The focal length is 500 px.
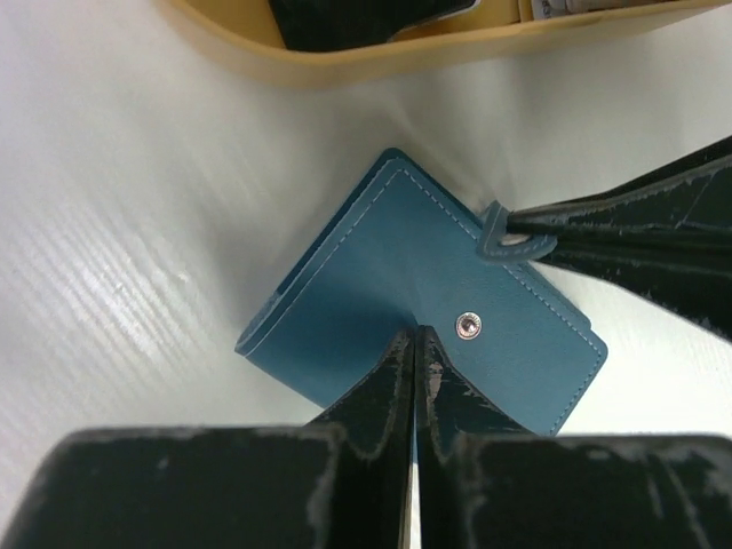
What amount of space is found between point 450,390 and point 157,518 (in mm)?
68

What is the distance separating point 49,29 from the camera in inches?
5.13

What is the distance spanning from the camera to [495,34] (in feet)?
0.372

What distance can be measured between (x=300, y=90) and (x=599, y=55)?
0.107 meters

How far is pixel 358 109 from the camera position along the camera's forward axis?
0.151 m

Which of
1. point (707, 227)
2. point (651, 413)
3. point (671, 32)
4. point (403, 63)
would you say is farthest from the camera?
point (651, 413)

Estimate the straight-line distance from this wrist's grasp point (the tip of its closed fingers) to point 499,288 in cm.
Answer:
3.1

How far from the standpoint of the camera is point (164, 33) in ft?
0.446

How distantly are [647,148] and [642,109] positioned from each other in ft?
0.049

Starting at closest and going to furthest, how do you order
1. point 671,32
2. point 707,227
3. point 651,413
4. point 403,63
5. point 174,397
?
point 707,227 < point 403,63 < point 174,397 < point 671,32 < point 651,413

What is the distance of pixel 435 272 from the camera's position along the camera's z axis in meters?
0.148

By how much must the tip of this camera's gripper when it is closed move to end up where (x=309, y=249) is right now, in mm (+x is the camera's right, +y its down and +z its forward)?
(-32, -26, 2)

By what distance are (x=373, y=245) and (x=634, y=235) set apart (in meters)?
0.069

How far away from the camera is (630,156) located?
7.02 inches

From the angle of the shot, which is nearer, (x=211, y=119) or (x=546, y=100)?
(x=211, y=119)

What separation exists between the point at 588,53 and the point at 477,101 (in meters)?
0.048

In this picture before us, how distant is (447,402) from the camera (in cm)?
8.7

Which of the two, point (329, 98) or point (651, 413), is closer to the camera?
point (329, 98)

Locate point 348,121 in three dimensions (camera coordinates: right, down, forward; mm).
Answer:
(-5, -46, 151)

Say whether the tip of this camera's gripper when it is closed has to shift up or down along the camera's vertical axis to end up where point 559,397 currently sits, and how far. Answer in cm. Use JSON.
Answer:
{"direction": "down", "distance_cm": 2.3}

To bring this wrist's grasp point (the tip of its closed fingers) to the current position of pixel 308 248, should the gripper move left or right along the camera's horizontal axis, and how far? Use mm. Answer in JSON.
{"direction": "left", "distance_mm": 32}

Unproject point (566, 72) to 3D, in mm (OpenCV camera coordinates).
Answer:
(70, -71, 166)

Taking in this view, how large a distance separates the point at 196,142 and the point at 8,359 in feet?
0.249

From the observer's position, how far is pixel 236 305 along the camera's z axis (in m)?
0.153

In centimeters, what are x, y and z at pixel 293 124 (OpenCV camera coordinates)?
(-2.1, -4.4, 14.7)

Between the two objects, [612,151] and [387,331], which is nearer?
[387,331]

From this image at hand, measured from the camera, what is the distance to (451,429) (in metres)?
0.074
